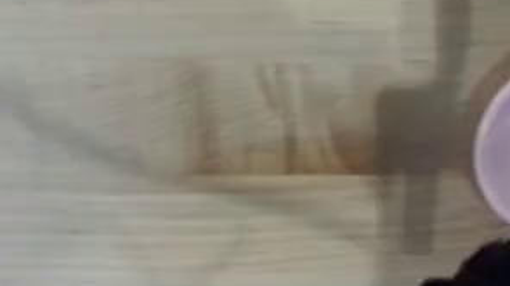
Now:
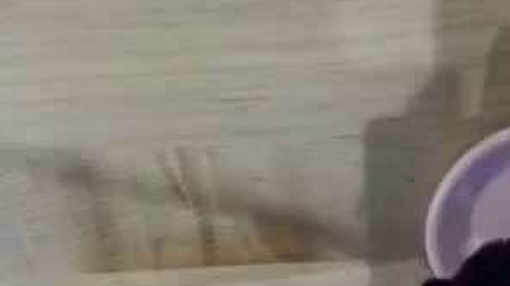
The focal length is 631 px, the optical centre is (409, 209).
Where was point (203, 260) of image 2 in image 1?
[285, 168]
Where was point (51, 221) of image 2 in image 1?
[165, 123]
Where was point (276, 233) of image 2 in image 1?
[347, 145]
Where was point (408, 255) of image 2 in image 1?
[460, 173]
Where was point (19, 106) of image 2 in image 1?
[153, 20]
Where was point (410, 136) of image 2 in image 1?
[466, 62]
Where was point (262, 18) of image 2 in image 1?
out of view
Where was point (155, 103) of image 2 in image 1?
[261, 22]
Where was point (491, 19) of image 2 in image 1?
out of view
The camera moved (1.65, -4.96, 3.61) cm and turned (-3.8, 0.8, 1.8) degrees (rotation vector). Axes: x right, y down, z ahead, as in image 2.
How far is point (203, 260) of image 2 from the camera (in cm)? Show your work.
Same point in image 1: (285, 168)
Lens distortion: small
Without the rotation = (285, 168) rotated by (3.8, -0.8, -1.8) degrees = (273, 130)
Shift in y = 130 - 260 = -130 px
Pixels from centre = 130 - 209 = -79 px
Depth = (focal length · move down - pixels from centre · move ahead) / shift = (631 · (-4.96) - (-79) · 3.61) / (-130) = (-3129.76 - (-285.19)) / (-130) = -2844.57 / (-130) = 21.9 cm
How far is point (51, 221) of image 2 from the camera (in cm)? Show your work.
Same point in image 1: (165, 123)
Lens distortion: small
Without the rotation = (165, 123) rotated by (3.8, -0.8, -1.8) degrees = (149, 87)
Shift in y = 87 - 221 = -134 px
Pixels from centre = 87 - 209 = -122 px
Depth = (focal length · move down - pixels from centre · move ahead) / shift = (631 · (-4.96) - (-122) · 3.61) / (-134) = (-3129.76 - (-440.42)) / (-134) = -2689.34 / (-134) = 20.1 cm
